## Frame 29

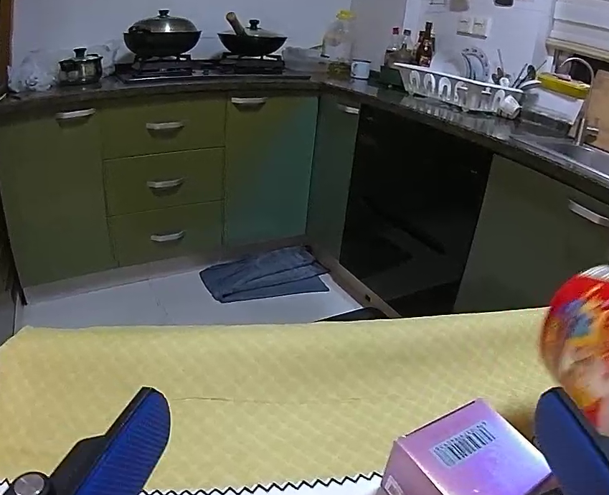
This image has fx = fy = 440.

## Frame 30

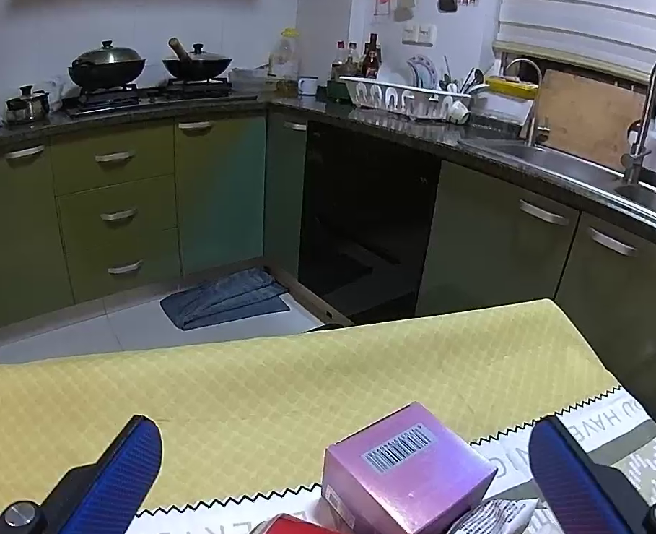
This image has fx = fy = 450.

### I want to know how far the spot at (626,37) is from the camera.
43.5 inches

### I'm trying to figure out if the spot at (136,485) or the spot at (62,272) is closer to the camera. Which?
the spot at (136,485)

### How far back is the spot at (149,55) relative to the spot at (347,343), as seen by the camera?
54.3 inches

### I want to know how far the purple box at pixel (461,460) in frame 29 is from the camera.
8.9 inches

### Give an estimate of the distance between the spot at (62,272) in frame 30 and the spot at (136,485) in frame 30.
65.8 inches

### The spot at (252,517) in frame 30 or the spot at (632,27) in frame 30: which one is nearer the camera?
the spot at (252,517) in frame 30

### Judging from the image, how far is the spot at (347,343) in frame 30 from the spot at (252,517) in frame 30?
7.3 inches

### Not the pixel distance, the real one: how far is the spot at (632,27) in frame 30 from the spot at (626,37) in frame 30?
1.8 inches

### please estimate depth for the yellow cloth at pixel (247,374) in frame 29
13.4 inches

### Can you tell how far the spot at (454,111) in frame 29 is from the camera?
53.6 inches

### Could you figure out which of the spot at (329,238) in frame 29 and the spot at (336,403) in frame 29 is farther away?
the spot at (329,238) in frame 29

